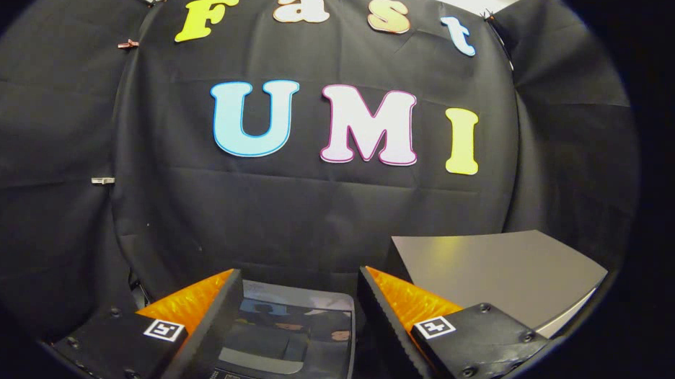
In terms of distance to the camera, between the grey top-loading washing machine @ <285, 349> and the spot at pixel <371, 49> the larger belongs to the spot at pixel <371, 49>.
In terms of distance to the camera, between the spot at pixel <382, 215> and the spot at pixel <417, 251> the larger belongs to the spot at pixel <382, 215>.
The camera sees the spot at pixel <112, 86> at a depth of 55 cm.
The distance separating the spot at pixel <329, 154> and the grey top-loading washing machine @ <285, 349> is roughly 66 cm.
